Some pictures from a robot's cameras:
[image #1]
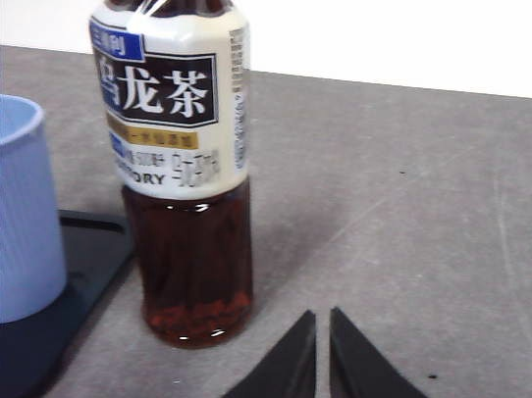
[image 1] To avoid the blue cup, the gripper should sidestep right.
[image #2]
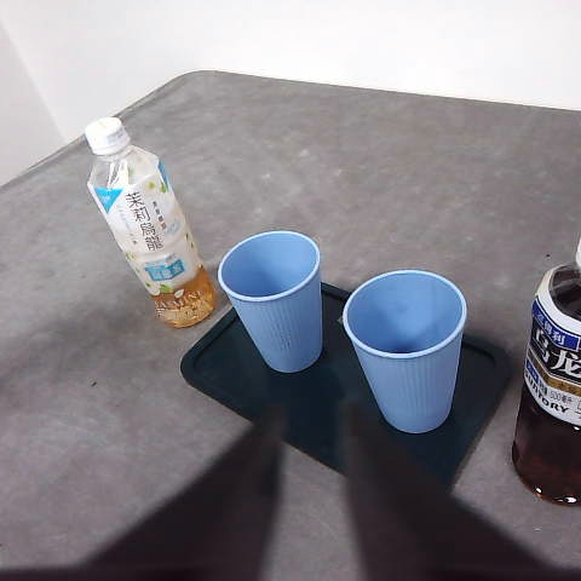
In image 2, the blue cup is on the right.
